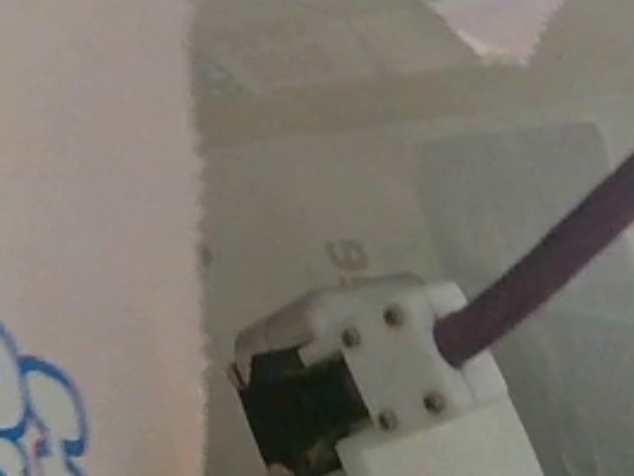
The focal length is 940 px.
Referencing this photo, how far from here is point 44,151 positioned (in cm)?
9.6

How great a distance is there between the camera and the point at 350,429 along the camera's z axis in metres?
0.16

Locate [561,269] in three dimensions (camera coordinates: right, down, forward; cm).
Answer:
(3.5, 0.5, 14.5)

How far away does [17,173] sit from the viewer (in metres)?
0.10

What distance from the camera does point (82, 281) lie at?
0.10 m

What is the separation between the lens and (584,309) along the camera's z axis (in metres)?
0.21

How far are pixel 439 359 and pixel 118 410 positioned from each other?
3.04 inches

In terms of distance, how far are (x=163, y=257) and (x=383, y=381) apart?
79 millimetres

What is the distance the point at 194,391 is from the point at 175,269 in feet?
0.04

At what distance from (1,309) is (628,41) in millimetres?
128

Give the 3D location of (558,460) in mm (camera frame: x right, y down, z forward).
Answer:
(53, 50, 220)

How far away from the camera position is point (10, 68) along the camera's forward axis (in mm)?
97

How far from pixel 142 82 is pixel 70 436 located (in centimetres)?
4.2

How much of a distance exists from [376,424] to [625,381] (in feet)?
0.25

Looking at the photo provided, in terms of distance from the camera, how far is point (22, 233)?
10.1 centimetres

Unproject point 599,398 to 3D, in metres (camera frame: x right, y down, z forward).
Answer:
(0.060, 0.035, 0.214)

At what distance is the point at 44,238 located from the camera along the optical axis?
0.324 ft

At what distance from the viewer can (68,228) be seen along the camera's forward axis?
0.316ft
